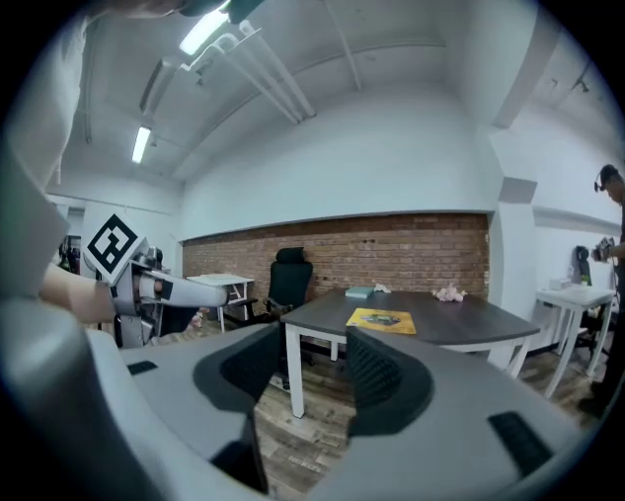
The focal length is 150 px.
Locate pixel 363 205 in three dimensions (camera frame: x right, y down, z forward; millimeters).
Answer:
(427, -379, 1174)

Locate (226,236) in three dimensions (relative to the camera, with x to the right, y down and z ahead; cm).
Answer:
(-135.6, -22.0, 215.9)

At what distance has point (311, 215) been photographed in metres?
1.376

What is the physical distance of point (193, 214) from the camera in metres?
2.600

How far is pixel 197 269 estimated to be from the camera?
258.3cm

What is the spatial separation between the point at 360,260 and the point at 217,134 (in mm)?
3107

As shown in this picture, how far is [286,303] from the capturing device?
52.61 inches

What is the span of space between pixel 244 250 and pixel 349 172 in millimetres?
1613

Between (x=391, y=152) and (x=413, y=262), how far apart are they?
0.975 meters

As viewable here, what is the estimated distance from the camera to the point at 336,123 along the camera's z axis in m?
1.335

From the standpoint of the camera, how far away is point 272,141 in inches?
67.65

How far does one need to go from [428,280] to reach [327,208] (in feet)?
3.484

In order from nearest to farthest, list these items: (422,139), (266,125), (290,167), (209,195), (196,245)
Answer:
(422,139), (290,167), (266,125), (209,195), (196,245)

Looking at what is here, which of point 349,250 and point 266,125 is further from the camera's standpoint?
point 266,125

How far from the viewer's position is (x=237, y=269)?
1991 mm

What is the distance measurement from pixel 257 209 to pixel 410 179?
5.304 feet

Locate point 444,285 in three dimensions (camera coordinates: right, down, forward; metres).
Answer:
(1.082, 0.281, 0.961)

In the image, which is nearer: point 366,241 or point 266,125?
point 366,241

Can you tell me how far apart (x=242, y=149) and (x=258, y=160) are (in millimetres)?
592

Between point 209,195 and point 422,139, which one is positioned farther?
point 209,195

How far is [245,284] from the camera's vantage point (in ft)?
5.911

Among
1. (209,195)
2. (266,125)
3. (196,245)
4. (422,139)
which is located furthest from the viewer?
(196,245)

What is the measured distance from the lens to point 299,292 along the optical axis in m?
1.320
